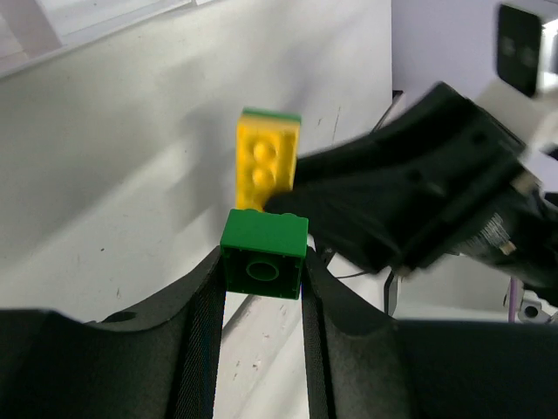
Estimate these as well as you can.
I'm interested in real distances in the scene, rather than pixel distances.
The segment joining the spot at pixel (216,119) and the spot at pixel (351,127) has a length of 268 mm.
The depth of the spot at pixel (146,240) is 215 mm.
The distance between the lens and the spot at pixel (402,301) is 1173 mm.
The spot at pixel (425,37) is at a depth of 552 mm.
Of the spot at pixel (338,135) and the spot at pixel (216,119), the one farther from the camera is the spot at pixel (338,135).
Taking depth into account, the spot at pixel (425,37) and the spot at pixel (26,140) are 592 mm apart.
